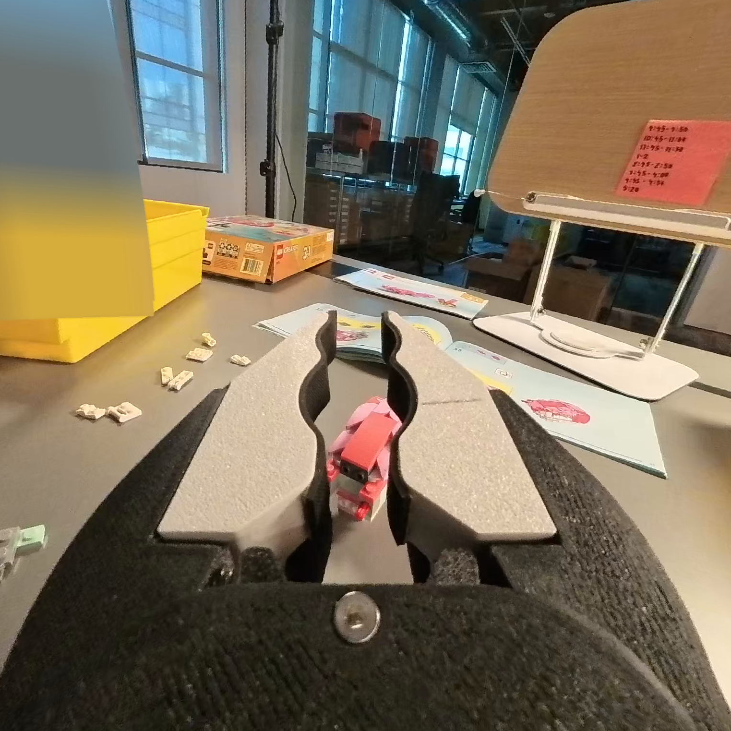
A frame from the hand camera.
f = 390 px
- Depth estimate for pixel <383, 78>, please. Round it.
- ~476 cm
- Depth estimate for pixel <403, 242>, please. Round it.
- ~465 cm
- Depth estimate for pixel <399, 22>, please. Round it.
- ~459 cm
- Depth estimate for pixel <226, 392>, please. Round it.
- ~10 cm
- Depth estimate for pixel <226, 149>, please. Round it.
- ~329 cm
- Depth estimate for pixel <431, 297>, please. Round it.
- ~61 cm
